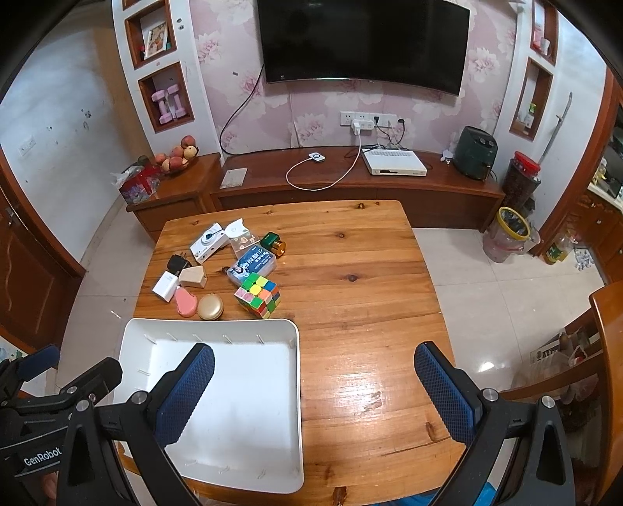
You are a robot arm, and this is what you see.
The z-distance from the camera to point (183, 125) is 99.4 cm.
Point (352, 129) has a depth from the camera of 121.3 cm.
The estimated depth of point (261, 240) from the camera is 47.1 cm.
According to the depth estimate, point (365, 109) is 109.4 cm from the camera.
